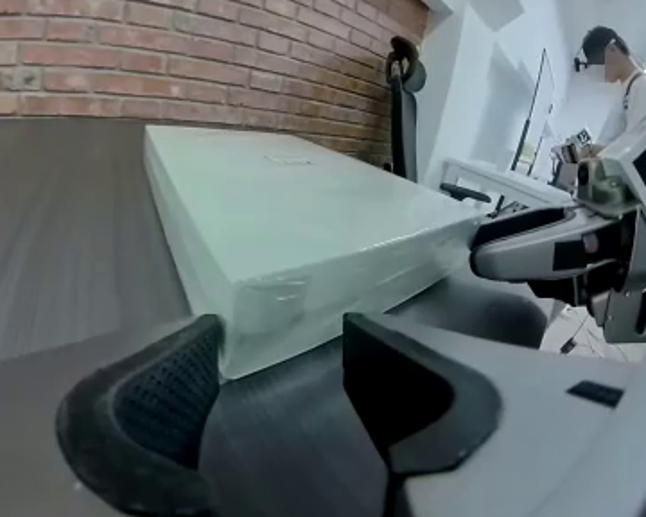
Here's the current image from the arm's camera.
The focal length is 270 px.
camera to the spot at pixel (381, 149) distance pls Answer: 121.2 centimeters
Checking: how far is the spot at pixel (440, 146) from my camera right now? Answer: 115.7 centimeters
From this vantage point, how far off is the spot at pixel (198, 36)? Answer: 48.7 centimeters
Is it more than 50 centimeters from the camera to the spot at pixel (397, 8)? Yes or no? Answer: yes
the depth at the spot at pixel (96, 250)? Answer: 15.8 centimeters
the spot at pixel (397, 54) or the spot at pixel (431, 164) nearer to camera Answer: the spot at pixel (397, 54)
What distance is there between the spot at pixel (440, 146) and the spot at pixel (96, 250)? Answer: 133.1 centimeters
